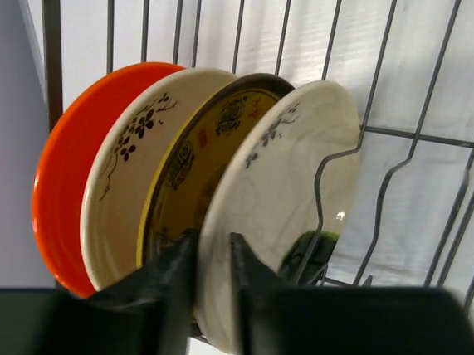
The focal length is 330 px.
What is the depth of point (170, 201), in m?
0.148
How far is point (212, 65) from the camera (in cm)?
24.5
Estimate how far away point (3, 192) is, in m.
0.308
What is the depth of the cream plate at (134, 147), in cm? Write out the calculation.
Physical size ≈ 10.6 cm
Opposite edges: (86, 268), (191, 69)
Size in pixels = √((191 − 86)² + (268 − 69)²) = 225 px
Depth = focal length × physical size / size in pixels = 330 × 10.6 / 225 = 15.5 cm
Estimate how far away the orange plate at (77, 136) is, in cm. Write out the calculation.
Physical size ≈ 10.9 cm
Opposite edges: (49, 269), (131, 65)
Size in pixels = √((131 − 49)² + (269 − 65)²) = 220 px
Depth = focal length × physical size / size in pixels = 330 × 10.9 / 220 = 16.4 cm
